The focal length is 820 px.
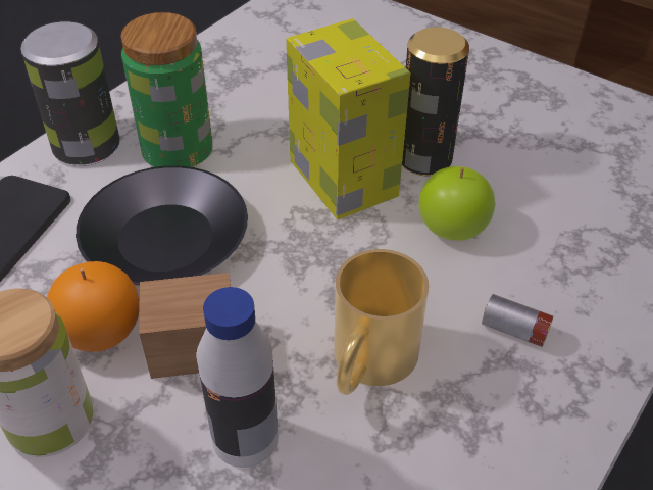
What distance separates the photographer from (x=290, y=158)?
0.79m

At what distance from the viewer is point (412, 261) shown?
598mm

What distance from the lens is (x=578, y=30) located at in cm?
152.6

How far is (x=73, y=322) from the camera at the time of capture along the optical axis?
1.958ft

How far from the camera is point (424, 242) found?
72.3 cm

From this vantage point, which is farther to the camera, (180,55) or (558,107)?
(558,107)

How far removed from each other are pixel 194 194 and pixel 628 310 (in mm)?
389

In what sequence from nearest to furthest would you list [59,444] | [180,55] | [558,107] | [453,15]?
[59,444], [180,55], [558,107], [453,15]

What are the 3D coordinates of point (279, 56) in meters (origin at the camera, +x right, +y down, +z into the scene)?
(-0.053, -0.212, 0.922)

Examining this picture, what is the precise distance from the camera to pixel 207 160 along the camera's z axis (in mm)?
798

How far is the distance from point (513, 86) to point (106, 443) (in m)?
0.56

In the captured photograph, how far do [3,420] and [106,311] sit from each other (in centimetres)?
10.3

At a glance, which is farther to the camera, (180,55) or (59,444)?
(180,55)

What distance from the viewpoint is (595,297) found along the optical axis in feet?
2.23

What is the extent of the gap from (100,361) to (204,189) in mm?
192

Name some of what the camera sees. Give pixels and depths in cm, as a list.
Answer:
- box (346, 115): 66.0 cm
- block (174, 322): 58.9 cm
- plate (162, 223): 73.2 cm
- jar (167, 89): 71.2 cm

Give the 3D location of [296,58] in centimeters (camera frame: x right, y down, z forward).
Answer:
(-2.5, -15.8, 69.3)

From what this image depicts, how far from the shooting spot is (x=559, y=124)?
2.758 ft
